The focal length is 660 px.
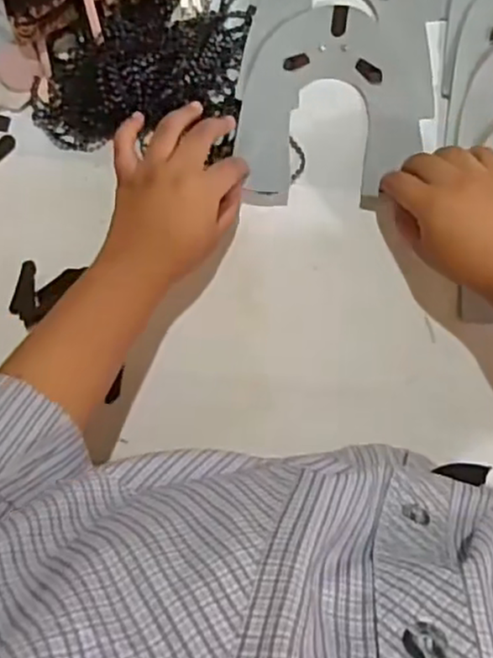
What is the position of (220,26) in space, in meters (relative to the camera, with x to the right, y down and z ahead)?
(-0.021, -0.241, 0.498)

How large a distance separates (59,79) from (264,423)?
0.306 metres

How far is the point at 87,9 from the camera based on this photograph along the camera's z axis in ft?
1.527

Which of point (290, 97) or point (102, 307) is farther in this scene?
point (290, 97)

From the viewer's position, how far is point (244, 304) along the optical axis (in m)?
0.499

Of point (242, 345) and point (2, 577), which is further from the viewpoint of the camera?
point (242, 345)

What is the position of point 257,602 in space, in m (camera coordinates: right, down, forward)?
(0.003, 0.077, 0.203)

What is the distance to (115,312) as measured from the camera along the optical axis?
0.422 m

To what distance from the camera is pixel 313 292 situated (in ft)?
1.636

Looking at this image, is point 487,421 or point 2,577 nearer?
point 2,577

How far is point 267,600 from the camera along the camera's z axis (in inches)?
7.98

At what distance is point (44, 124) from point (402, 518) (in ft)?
1.289

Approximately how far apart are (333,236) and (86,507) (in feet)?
0.957

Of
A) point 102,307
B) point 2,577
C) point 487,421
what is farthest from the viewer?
point 487,421

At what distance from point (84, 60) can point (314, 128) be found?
0.184m

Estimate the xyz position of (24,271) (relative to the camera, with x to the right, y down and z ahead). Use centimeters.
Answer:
(-16.8, -4.5, 50.3)

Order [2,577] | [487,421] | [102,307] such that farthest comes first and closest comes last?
[487,421]
[102,307]
[2,577]

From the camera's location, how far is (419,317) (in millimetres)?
492

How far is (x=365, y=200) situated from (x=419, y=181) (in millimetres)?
70

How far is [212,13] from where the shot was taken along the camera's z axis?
0.499m

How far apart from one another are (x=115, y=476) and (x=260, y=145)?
0.289 m

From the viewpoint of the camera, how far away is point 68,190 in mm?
509

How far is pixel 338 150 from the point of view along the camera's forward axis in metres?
0.498
